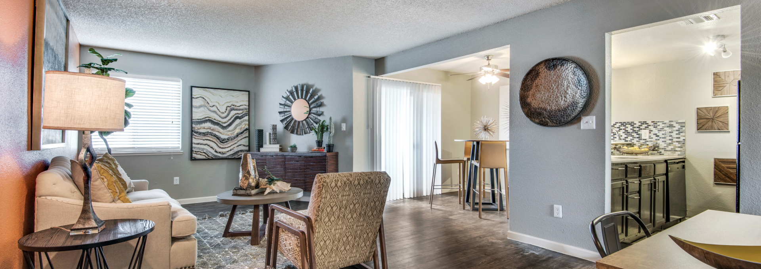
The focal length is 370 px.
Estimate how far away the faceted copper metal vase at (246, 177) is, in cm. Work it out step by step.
Opposite edges: (248, 153), (248, 196)
Physical span ~ 37.9 cm
Span in the image = 196 - 153 = 43 px
Depth = focal length * physical span / span in the image = 370 * 37.9 / 43 = 326.1 cm
